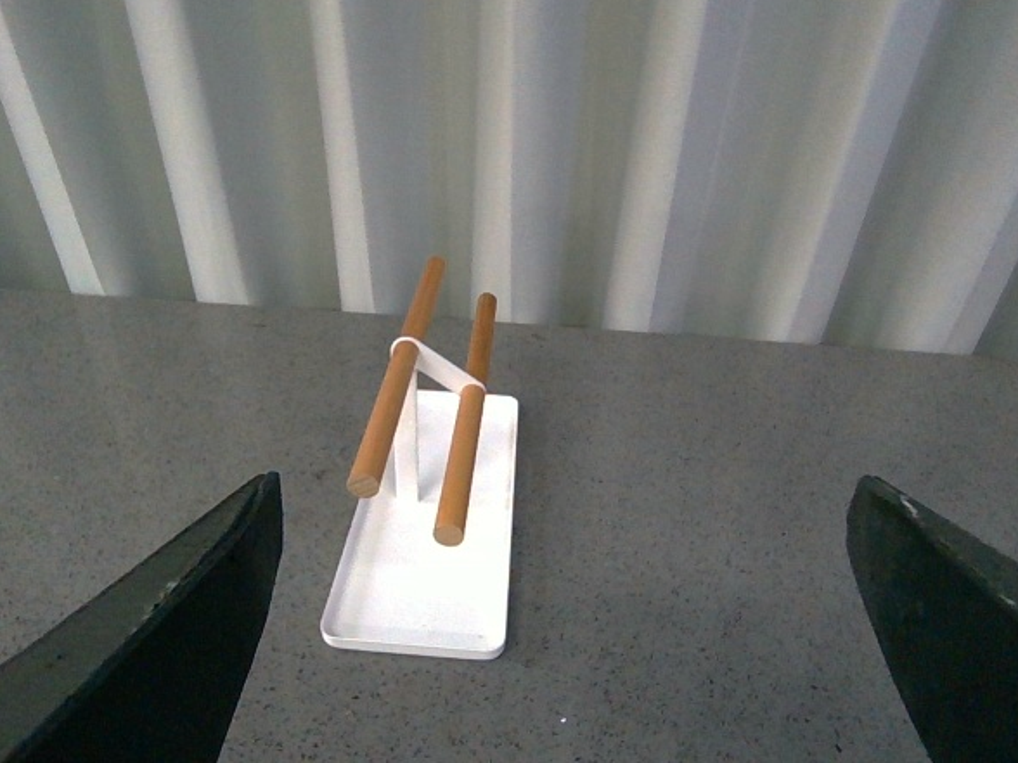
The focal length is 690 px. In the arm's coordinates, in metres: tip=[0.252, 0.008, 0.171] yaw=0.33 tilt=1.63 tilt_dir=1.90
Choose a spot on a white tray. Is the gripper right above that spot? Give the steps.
White tray: pixel (430, 609)
Spot straight below the gripper: below the image
Gap right in the image ≈ -0.039 m
Gap up in the image ≈ 0.219 m
Image right, in the arm's axes = (cos(yaw), sin(yaw)) = (cos(0.33), sin(0.33)) = (0.946, 0.324)
Image up, in the arm's axes = (-sin(yaw), cos(yaw)) = (-0.324, 0.946)
Move = gap right × image right + gap up × image up = -0.039 × (0.946, 0.324) + 0.219 × (-0.324, 0.946) = (-0.108, 0.195) m
Target = tip + move = (0.252, 0.008) + (-0.108, 0.195) = (0.144, 0.203) m
Distance to move = √((-0.108)² + 0.195²) = 0.223 m
Lined up (within 0.02 m)? 0.223 ≥ 0.02, so no
